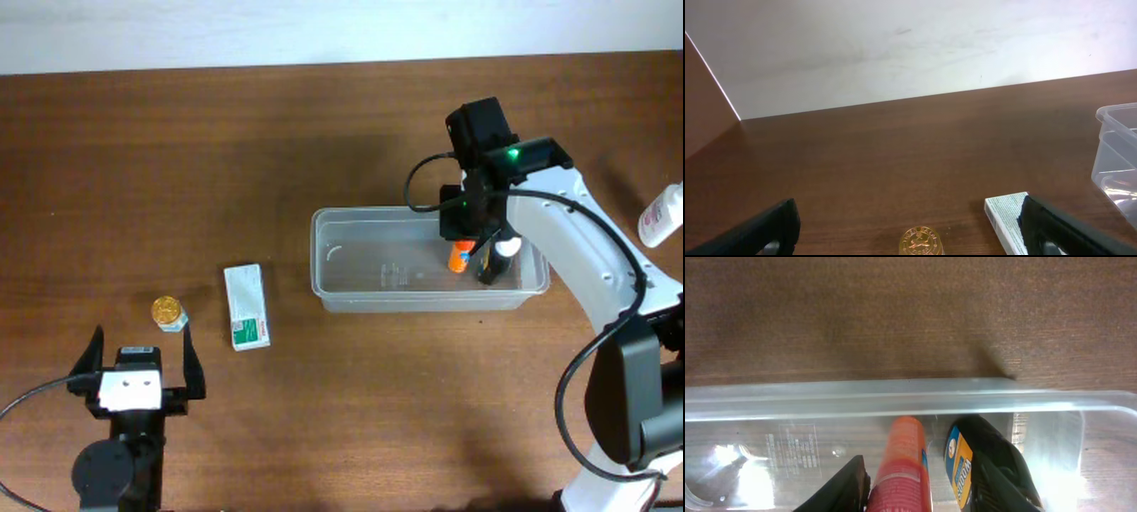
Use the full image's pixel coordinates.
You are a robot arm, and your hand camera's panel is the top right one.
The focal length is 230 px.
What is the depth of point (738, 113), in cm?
66.1
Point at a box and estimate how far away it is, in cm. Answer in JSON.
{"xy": [1007, 221], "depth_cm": 23.8}
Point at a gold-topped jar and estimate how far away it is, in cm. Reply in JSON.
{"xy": [920, 243], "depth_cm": 20.5}
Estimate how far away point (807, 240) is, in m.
0.285
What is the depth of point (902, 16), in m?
0.521
